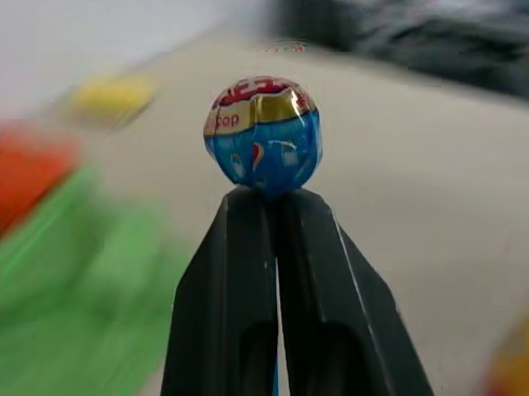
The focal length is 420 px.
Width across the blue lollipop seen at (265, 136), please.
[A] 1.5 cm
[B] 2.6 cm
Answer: B
